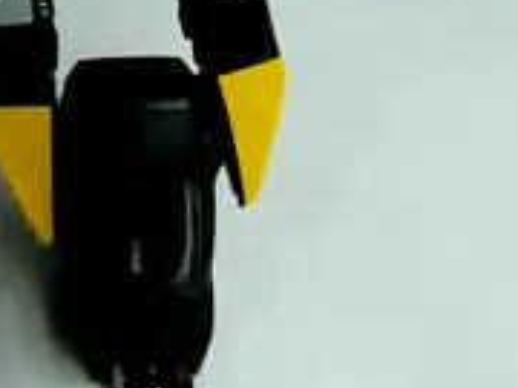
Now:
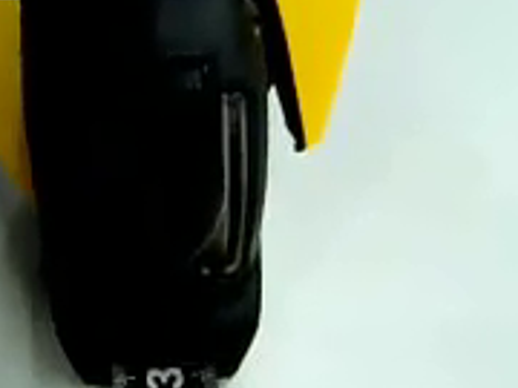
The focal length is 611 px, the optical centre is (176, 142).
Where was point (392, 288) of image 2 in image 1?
[318, 308]
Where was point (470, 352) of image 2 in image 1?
[380, 354]
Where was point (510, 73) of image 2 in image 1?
[428, 135]
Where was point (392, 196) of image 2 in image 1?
[321, 239]
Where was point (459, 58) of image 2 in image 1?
[384, 125]
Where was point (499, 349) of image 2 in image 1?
[403, 352]
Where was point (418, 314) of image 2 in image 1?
[339, 327]
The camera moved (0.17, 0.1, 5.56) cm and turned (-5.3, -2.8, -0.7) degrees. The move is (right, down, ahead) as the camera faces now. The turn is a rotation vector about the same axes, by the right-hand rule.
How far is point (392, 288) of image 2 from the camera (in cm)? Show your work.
Match in image 1: (318, 308)
Lens distortion: too large to triangulate
Depth ~ 15.7 cm
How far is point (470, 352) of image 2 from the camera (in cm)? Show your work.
Match in image 1: (380, 354)
Lens distortion: too large to triangulate
Depth ~ 14.1 cm
